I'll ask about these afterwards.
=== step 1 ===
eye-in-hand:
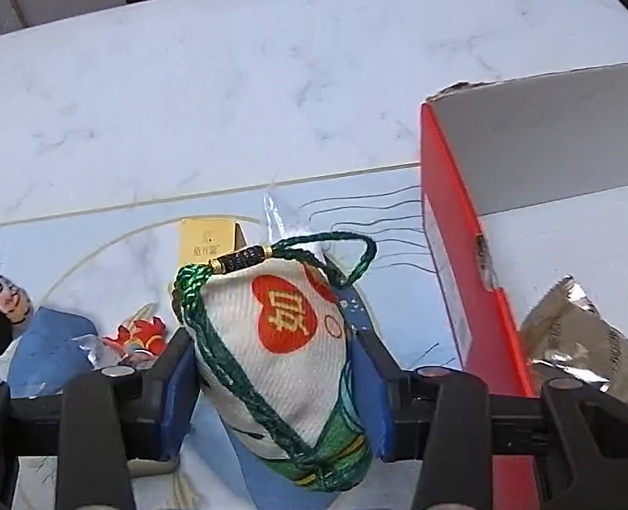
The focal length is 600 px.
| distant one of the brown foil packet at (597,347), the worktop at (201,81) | The worktop. |
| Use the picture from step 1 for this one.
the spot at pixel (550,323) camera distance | 31.5 cm. |
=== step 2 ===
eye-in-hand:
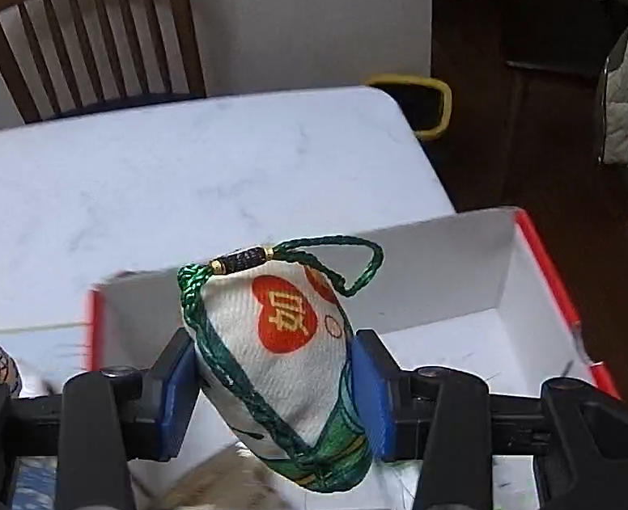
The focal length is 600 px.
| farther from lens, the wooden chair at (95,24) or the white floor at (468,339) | The wooden chair. |
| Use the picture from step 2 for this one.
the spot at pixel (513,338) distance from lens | 42.8 cm. |
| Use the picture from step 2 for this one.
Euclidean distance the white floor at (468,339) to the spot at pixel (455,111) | 153.0 cm. |
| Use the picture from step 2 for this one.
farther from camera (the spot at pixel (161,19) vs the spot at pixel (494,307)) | The spot at pixel (161,19). |
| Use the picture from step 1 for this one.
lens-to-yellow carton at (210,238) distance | 32.2 cm. |
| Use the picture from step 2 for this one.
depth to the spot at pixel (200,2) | 124.6 cm. |
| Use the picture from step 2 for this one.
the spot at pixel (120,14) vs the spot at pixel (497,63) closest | The spot at pixel (120,14). |
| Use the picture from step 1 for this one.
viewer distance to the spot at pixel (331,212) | 41.9 cm. |
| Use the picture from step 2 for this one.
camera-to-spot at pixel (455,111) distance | 184.4 cm. |
